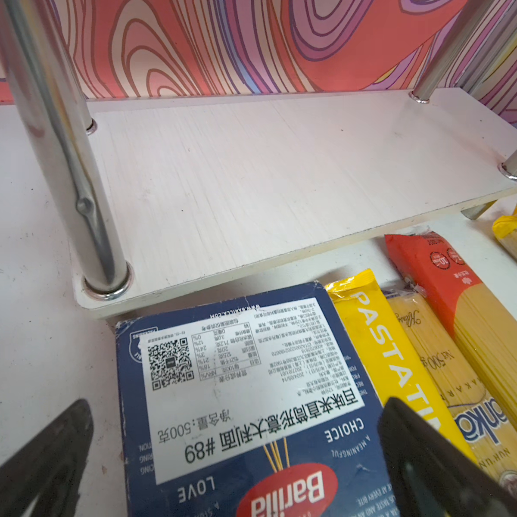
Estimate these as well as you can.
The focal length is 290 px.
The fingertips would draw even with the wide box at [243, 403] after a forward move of 1.6 inches.
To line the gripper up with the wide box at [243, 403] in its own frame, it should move 0.2 inches to the right and 1.8 inches down.
